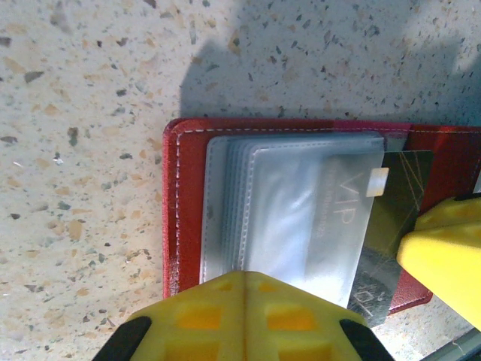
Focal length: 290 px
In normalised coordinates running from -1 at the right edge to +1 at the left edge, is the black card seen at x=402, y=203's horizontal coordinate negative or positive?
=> negative
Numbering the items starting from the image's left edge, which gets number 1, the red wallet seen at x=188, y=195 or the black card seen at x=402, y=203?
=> the red wallet
